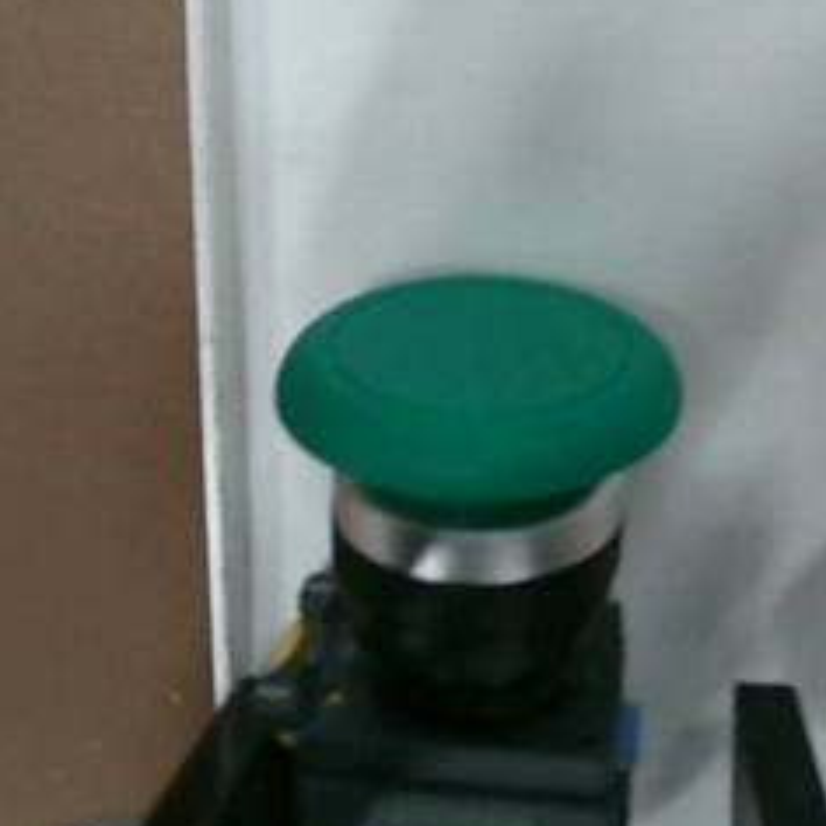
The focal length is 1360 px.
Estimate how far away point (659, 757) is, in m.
0.237
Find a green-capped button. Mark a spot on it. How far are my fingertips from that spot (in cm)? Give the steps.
Where the fingertips would meet: pixel (525, 757), depth ≈ 16.4 cm
Green-capped button: pixel (477, 400), depth ≈ 15.8 cm
Forward = object depth − fingertip depth = 15.8 − 16.4 = -0.6 cm
Right of the fingertips ≈ -0.5 cm
Down from the fingertips ≈ -4.4 cm
Straight-line distance = √(forward² + right² + down²) = √((-0.6)² + (-0.5)² + (-4.4)²) = 4.5 cm
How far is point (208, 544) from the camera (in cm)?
24.8
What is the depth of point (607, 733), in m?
0.168
